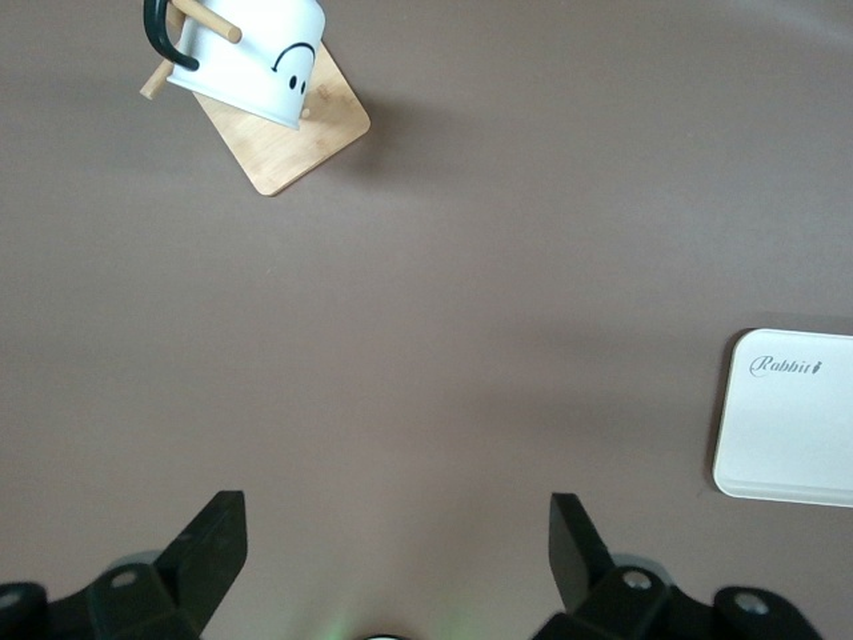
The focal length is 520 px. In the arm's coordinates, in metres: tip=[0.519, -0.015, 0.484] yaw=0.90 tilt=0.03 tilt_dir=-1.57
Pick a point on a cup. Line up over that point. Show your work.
Cup: at (259, 74)
Where the gripper would land: (433, 333)
Offset right in the image ~ -0.102 m
Offset up in the image ~ 0.209 m
Image right, in the arm's axes = (cos(yaw), sin(yaw)) = (cos(0.90), sin(0.90)) = (0.622, 0.783)
Image up, in the arm's axes = (-sin(yaw), cos(yaw)) = (-0.783, 0.622)
Move = offset right * image right + offset up * image up = -0.102 * (0.622, 0.783) + 0.209 * (-0.783, 0.622) = (-0.227, 0.050) m
New position = tip + move = (0.519, -0.015) + (-0.227, 0.050) = (0.292, 0.035) m
Distance to move = sqrt((-0.227)**2 + 0.050**2) = 0.232 m
Already lined up (within 0.02 m)? 0.232 >= 0.02, so no
